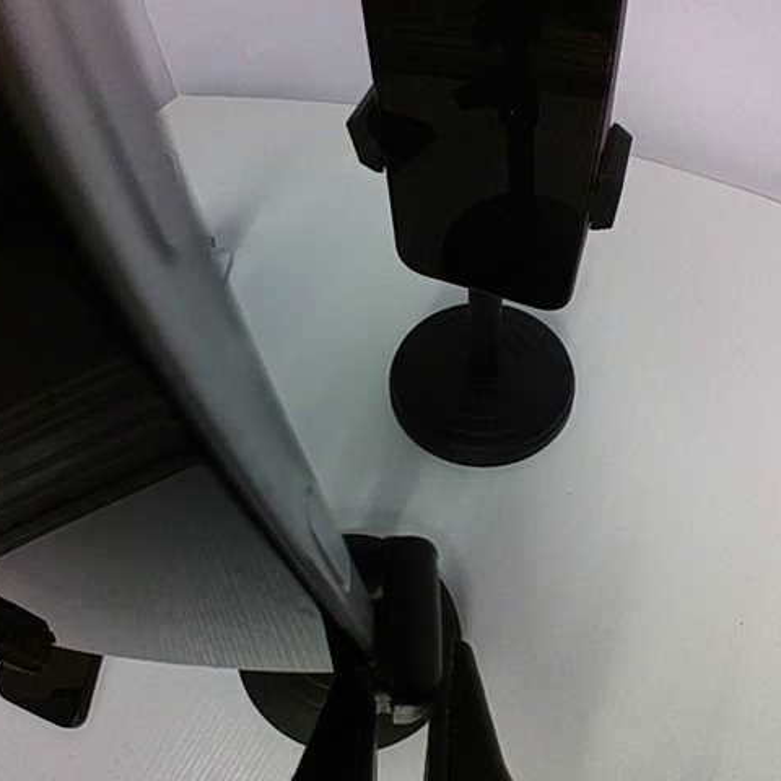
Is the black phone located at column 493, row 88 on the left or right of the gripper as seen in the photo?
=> That's right.
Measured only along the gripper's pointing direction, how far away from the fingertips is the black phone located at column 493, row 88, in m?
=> Roughly 0.098 m ahead of the tips.
